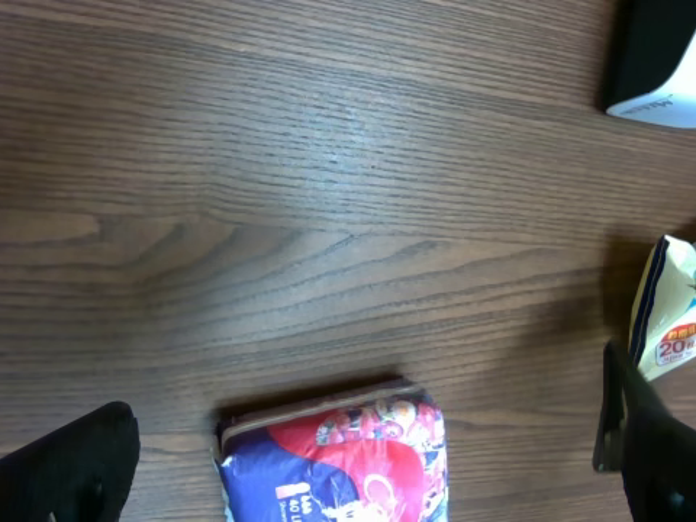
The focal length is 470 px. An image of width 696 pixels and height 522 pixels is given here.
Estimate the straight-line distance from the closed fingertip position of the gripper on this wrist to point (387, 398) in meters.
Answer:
0.177

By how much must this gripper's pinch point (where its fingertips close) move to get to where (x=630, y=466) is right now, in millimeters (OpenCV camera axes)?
(52, 7, -5)

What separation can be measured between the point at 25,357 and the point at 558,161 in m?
0.329

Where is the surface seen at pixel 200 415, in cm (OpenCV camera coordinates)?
(-8.5, 9.0, 27.7)

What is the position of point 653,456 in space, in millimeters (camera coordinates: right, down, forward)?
(55, 35, 82)

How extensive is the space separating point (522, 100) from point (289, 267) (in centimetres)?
17.6

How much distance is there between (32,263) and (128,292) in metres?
0.045

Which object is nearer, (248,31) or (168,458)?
(248,31)

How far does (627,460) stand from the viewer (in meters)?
0.091

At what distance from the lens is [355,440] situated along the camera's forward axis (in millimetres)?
246

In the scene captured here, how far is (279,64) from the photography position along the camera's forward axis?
0.808 ft

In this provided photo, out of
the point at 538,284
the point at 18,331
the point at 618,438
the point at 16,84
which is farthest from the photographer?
the point at 538,284

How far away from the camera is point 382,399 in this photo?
265 mm

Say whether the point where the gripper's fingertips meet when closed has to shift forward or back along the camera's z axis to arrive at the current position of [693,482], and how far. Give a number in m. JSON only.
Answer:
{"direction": "back", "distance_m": 0.024}

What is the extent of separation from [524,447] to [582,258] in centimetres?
14.9

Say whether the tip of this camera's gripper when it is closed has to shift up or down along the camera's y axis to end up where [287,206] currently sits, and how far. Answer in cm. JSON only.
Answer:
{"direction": "up", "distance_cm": 6.4}

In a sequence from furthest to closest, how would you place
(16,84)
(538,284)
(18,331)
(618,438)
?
(538,284) → (618,438) → (18,331) → (16,84)

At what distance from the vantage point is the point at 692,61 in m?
0.239

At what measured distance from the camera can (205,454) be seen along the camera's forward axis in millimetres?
283

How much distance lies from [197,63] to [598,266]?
0.290m

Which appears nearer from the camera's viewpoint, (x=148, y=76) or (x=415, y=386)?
(x=148, y=76)

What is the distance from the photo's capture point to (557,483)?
14.47 inches

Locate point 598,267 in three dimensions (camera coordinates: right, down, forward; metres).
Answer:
(0.181, 0.005, 0.331)

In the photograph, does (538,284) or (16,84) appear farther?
(538,284)

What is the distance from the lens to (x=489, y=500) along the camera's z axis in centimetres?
35.2

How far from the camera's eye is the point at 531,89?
0.939 ft

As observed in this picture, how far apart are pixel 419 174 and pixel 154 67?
0.151 m
